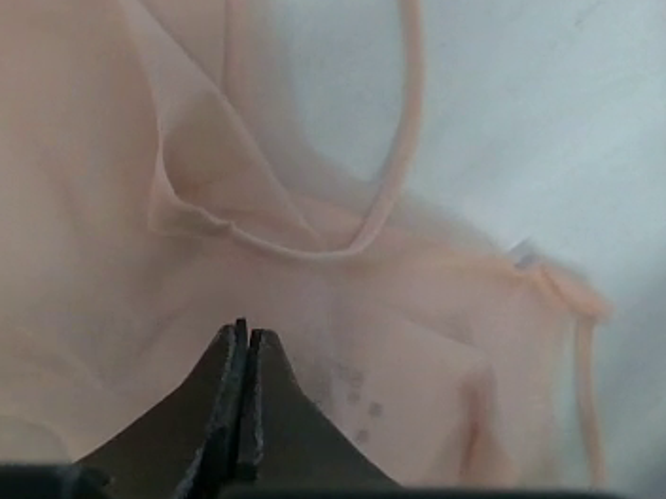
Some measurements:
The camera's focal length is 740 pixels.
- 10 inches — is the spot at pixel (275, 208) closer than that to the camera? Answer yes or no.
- Yes
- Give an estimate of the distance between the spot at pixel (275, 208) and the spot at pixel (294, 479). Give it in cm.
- 12.0 centimeters
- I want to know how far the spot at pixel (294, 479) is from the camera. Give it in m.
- 0.076 meters
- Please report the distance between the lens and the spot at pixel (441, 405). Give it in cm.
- 21.4 centimeters
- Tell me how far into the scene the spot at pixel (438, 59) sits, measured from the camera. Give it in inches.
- 8.7 inches
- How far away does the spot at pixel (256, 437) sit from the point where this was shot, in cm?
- 8.8 centimeters
